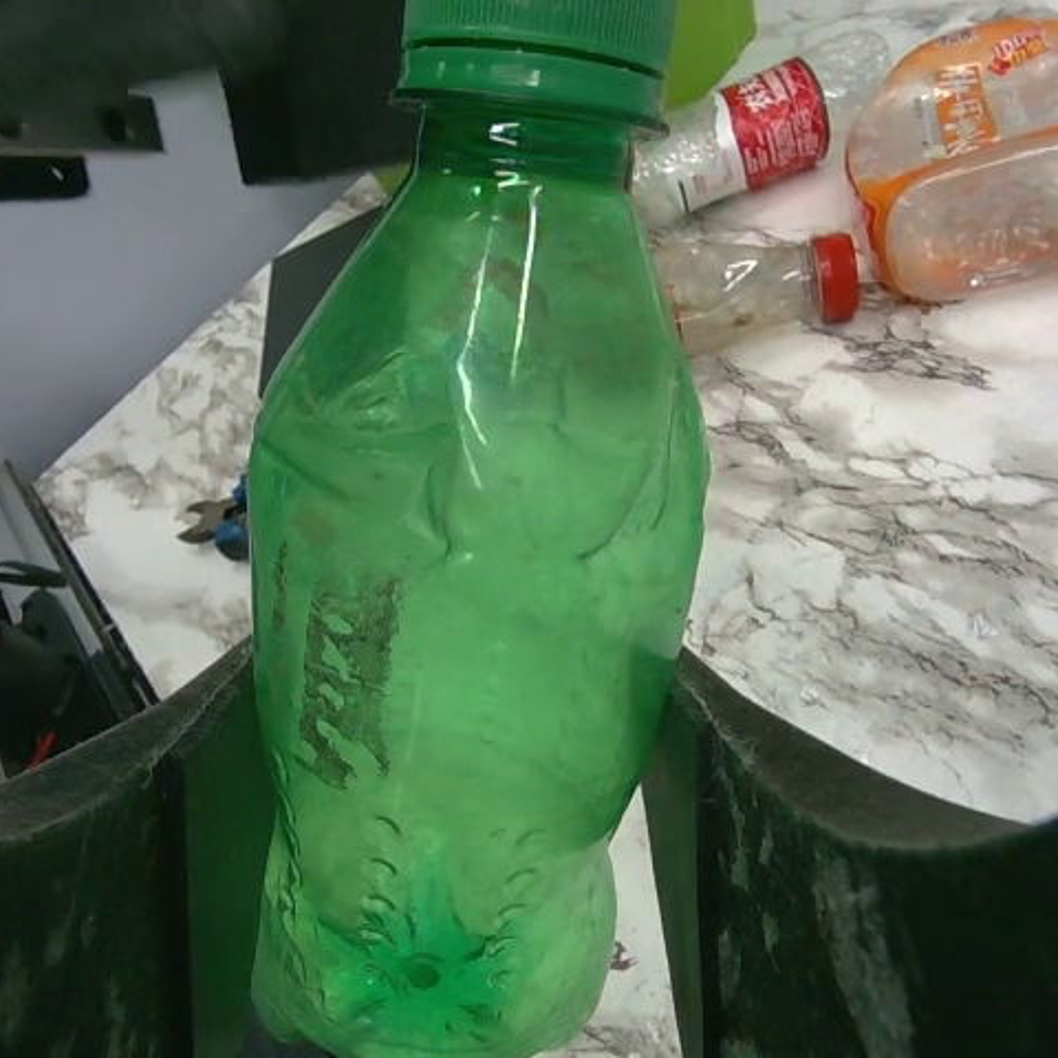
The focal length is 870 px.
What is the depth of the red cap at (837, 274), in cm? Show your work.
True size: about 4.2 cm
Opposite edges: (832, 234), (844, 321)
Apparent size = sqrt((844 - 832)^2 + (321 - 234)^2) = 88 px
Distance from the camera = focal length * true size / apparent size = 870 * 4.2 / 88 = 41.5 cm
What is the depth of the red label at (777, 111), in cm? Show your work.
True size: about 5.6 cm
Opposite edges: (766, 71), (793, 171)
Apparent size = sqrt((793 - 766)^2 + (171 - 71)^2) = 104 px
Distance from the camera = focal length * true size / apparent size = 870 * 5.6 / 104 = 46.8 cm
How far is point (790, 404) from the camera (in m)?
0.417
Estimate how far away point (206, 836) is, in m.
0.094
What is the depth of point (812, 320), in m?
0.439
